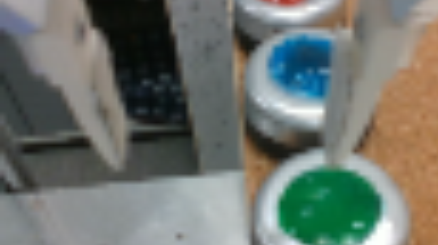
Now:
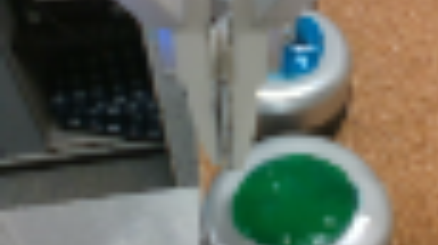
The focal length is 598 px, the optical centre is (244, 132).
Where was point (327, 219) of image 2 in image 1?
[356, 223]
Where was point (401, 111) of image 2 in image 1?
[420, 125]
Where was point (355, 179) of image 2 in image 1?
[379, 189]
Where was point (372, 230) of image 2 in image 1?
[394, 233]
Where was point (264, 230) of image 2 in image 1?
[304, 231]
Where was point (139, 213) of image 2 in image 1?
[171, 197]
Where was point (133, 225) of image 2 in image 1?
[166, 208]
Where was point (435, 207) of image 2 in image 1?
out of view
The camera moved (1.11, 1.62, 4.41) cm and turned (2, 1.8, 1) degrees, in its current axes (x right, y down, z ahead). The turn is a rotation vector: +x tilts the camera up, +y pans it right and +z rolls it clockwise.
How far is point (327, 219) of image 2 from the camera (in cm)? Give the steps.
Same point in image 1: (356, 223)
Lens distortion: small
With the camera's turn undone = (356, 223) rotated by (-2, -1.8, -1) degrees = (339, 242)
Shift in y = 242 - 219 = 23 px
Pixels from centre = 242 - 132 = 110 px
Depth = (focal length × move down - pixels from centre × move ahead) / shift = (598 × 1.62 - 110 × 4.41) / 23 = (968.76 - 485.1) / 23 = 483.66 / 23 = 21.0 cm
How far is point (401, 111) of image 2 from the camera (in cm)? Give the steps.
Same point in image 1: (420, 125)
Lens distortion: small
With the camera's turn undone = (420, 125) rotated by (-2, -1.8, -1) degrees = (400, 143)
Shift in y = 143 - 111 = 32 px
Pixels from centre = 143 - 132 = 11 px
Depth = (focal length × move down - pixels from centre × move ahead) / shift = (598 × 1.62 - 11 × 4.41) / 32 = (968.76 - 48.51) / 32 = 920.25 / 32 = 28.8 cm
